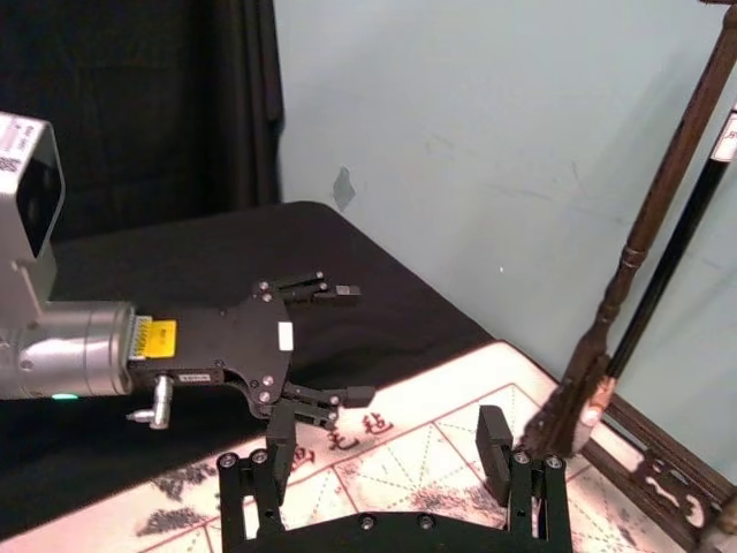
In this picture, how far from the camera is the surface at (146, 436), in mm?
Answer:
Looks like 374 millimetres.
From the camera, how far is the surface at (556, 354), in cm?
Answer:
Maybe 45.4 centimetres.
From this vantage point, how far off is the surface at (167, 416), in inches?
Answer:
Roughly 10.2 inches from the viewpoint.
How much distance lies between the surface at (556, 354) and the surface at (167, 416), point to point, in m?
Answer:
About 0.363 metres apart.
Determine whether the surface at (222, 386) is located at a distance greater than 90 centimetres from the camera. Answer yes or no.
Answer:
No
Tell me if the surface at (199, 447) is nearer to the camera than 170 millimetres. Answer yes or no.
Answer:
No
